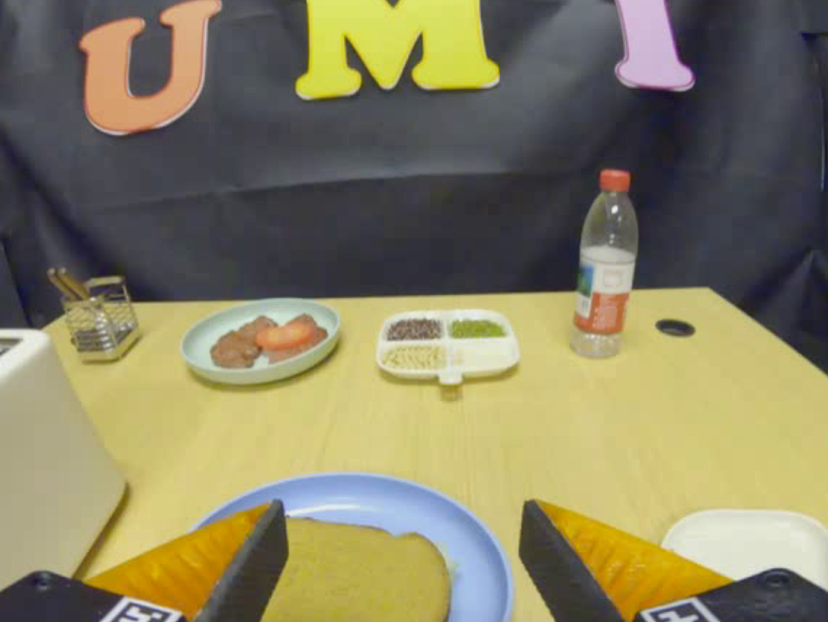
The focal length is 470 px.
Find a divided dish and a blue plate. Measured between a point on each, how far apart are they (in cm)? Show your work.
Divided dish: at (449, 345), depth: about 53.0 cm
Blue plate: at (481, 609), depth: about 19.8 cm
Difference across the image: about 13.6 cm
Depth difference = 53.0 - 19.8 = 33.2 cm
Distance = sqrt(difference across the image^2 + depth difference^2) = sqrt(13.6^2 + 33.2^2) = 35.9 cm
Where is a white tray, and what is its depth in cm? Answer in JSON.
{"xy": [753, 544], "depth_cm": 21.1}
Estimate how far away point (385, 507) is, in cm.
29.0
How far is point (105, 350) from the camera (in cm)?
51.6
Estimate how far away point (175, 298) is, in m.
0.83
